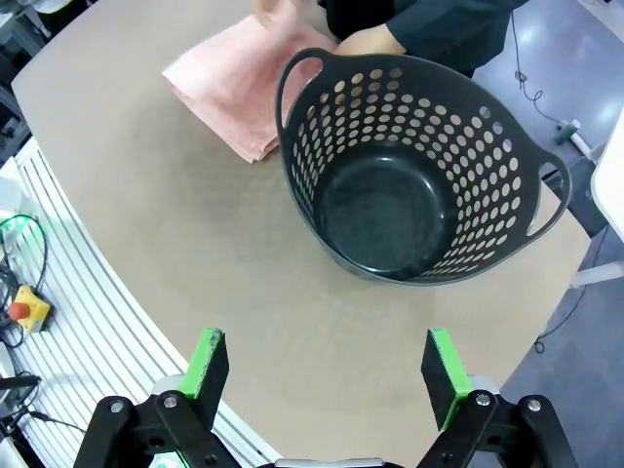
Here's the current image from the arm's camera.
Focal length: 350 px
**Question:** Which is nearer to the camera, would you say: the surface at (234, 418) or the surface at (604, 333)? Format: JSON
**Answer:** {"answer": "surface at (234, 418)"}

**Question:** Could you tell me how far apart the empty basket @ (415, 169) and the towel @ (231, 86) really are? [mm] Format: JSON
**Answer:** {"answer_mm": 297}

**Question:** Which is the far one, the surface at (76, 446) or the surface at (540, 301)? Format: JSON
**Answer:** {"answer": "surface at (76, 446)"}

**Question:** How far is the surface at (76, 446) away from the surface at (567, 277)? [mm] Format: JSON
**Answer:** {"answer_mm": 1026}

